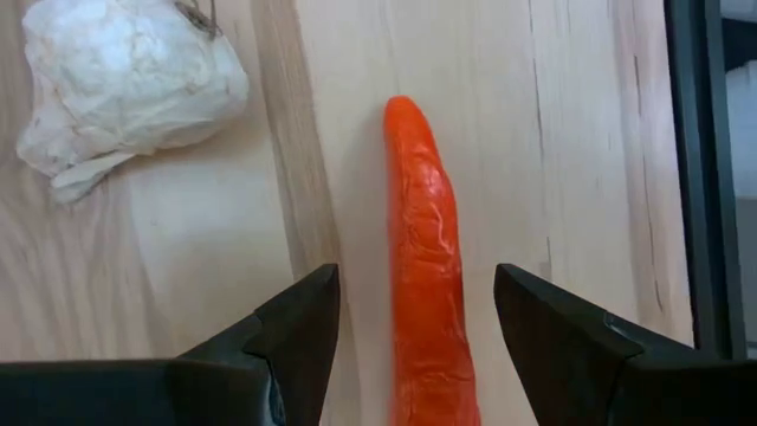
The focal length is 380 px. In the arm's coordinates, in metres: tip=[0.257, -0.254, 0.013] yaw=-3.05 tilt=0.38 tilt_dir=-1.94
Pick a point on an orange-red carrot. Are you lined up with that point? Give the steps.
Orange-red carrot: pixel (425, 272)
Where the gripper would land: (417, 283)
Error right in the picture: about 0.000 m
Error up in the picture: about 0.004 m
Picture right, in the arm's axes = (cos(yaw), sin(yaw)) = (cos(-3.05), sin(-3.05)) = (-0.996, -0.091)
Picture up, in the arm's axes = (-sin(yaw), cos(yaw)) = (0.091, -0.996)
Move = error right * picture right + error up * picture up = 0.000 * (-0.996, -0.091) + 0.004 * (0.091, -0.996) = (0.000, -0.004) m
Goal = tip + move = (0.257, -0.254) + (0.000, -0.004) = (0.257, -0.258) m
Length of the move = sqrt(0.000^2 + (-0.004)^2) = 0.004 m
Lined up (within 0.02 m)? 0.004 < 0.02, so yes
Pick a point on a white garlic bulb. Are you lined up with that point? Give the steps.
White garlic bulb: pixel (120, 83)
Where the gripper would land: (417, 283)
Error right in the picture: about -0.068 m
Error up in the picture: about 0.047 m
Picture right, in the arm's axes = (cos(yaw), sin(yaw)) = (cos(-3.05), sin(-3.05)) = (-0.996, -0.091)
Picture up, in the arm's axes = (-sin(yaw), cos(yaw)) = (0.091, -0.996)
Move = error right * picture right + error up * picture up = -0.068 * (-0.996, -0.091) + 0.047 * (0.091, -0.996) = (0.072, -0.041) m
Goal = tip + move = (0.257, -0.254) + (0.072, -0.041) = (0.329, -0.295) m
Length of the move = sqrt(0.072^2 + (-0.041)^2) = 0.083 m
Lined up (within 0.02 m)? 0.083 >= 0.02, so no
